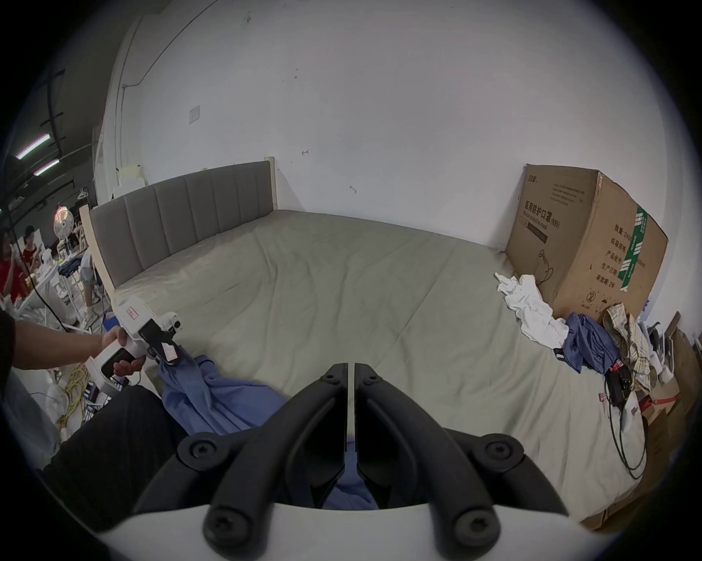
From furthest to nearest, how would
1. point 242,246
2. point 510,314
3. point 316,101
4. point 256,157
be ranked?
point 256,157
point 316,101
point 242,246
point 510,314

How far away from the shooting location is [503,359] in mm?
364

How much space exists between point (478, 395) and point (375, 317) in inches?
11.10

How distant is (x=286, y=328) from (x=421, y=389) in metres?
0.30

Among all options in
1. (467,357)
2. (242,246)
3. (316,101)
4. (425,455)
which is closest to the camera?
(425,455)

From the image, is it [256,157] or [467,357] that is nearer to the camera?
[467,357]

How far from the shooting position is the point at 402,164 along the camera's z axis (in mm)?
972

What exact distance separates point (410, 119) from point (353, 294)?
952 mm

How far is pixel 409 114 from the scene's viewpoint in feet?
2.67

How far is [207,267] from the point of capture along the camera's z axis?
0.65 metres

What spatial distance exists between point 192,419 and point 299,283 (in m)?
0.44

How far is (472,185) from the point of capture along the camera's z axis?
2.882ft

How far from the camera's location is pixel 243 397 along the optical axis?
0.27m

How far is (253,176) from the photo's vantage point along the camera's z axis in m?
1.11

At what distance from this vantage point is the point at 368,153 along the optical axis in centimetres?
100.5

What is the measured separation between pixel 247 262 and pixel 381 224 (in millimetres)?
713

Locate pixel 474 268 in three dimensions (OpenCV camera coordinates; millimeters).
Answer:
(489, -51, 729)

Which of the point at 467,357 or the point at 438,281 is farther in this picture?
the point at 438,281

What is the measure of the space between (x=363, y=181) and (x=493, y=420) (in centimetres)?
118.8

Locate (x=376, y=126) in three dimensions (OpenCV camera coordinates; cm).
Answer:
(13.8, -82.5, 90.9)

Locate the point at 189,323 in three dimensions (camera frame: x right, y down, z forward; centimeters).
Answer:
(-41.1, 10.7, 42.0)

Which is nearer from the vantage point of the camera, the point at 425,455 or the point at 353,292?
the point at 425,455

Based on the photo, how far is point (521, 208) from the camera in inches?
30.29
